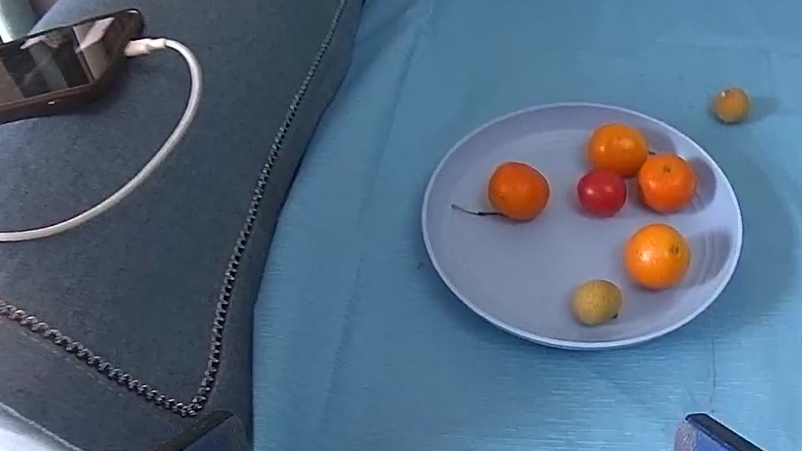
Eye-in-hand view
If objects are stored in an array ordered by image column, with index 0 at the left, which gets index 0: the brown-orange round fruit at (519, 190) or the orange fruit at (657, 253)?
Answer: the brown-orange round fruit
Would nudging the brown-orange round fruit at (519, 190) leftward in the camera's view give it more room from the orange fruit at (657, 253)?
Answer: yes
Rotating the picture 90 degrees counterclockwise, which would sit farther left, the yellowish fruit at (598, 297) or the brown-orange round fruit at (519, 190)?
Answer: the brown-orange round fruit
